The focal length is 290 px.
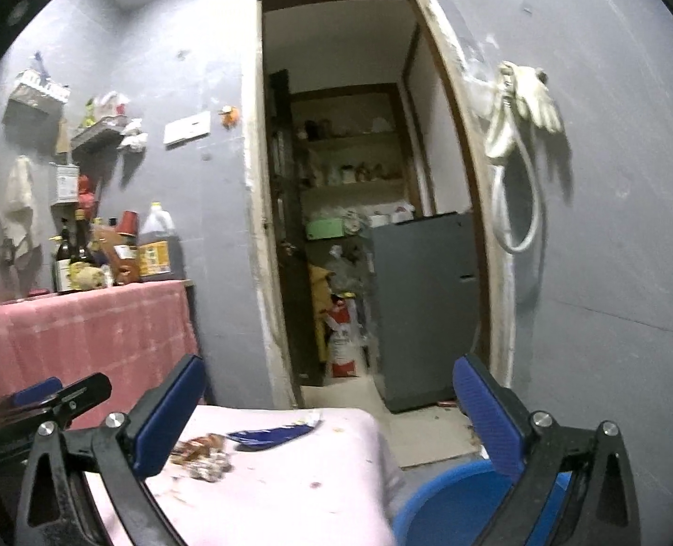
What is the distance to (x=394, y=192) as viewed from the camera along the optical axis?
79.53 inches

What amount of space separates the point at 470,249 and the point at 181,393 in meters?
1.243

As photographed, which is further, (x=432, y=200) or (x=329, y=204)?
(x=329, y=204)

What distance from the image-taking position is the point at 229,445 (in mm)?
345

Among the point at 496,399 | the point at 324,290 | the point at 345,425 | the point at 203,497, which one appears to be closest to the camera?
the point at 496,399

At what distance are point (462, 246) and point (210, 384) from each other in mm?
1099

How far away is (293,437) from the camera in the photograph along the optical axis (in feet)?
1.160

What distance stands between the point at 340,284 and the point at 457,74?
4.462ft

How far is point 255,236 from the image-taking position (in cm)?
79.0

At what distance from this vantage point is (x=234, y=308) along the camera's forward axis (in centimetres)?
79.6

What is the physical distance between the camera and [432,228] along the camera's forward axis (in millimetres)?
1131

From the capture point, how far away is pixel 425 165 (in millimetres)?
1821

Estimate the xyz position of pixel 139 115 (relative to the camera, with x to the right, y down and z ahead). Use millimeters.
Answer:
(-725, -593, 765)

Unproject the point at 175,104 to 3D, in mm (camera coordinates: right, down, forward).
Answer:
(-556, -594, 761)

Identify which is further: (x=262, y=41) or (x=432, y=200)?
(x=432, y=200)

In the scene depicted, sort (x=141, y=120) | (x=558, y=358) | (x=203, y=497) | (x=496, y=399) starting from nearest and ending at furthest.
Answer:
1. (x=496, y=399)
2. (x=203, y=497)
3. (x=558, y=358)
4. (x=141, y=120)

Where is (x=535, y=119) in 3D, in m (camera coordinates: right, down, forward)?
(0.462, -0.353, 0.475)

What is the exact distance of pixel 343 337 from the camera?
66.57 inches

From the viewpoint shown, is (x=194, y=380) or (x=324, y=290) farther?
(x=324, y=290)

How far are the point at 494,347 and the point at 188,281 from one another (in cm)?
97.4

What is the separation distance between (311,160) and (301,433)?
6.421 ft

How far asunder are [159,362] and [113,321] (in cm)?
17.5

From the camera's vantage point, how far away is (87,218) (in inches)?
28.72
